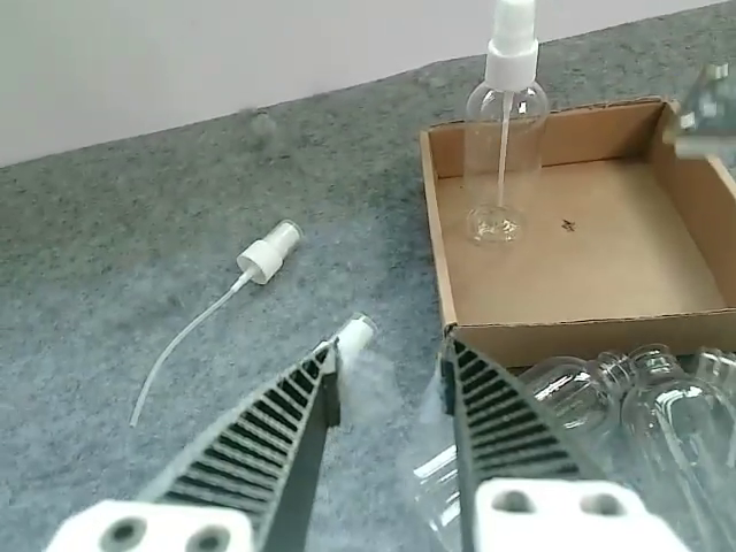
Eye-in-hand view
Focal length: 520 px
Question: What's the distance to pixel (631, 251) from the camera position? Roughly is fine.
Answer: Close to 12 inches.

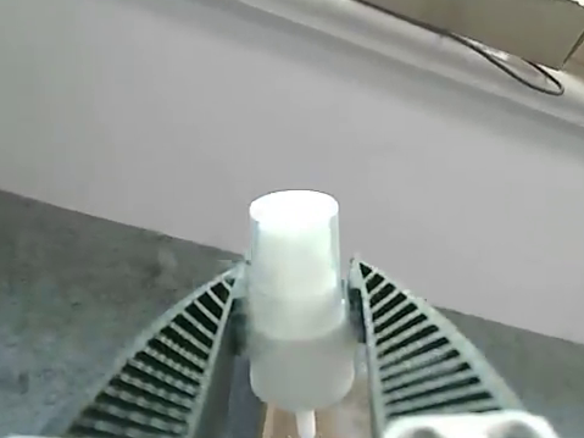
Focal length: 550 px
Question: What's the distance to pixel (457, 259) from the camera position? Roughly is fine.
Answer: Close to 22 inches.

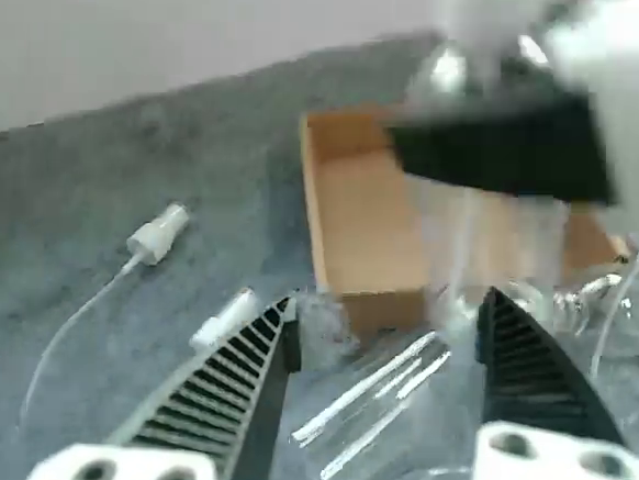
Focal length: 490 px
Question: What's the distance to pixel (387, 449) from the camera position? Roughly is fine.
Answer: Close to 9 inches.

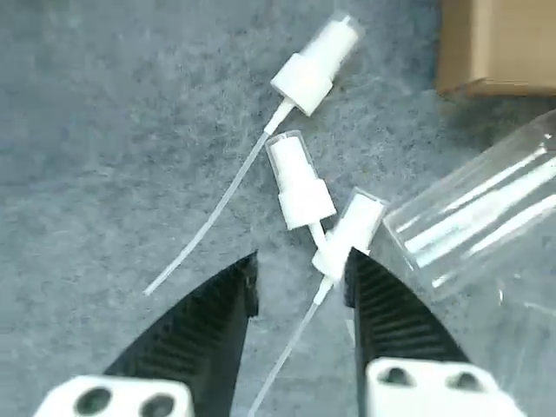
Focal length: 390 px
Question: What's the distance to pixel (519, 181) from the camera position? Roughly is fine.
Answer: Close to 7 inches.

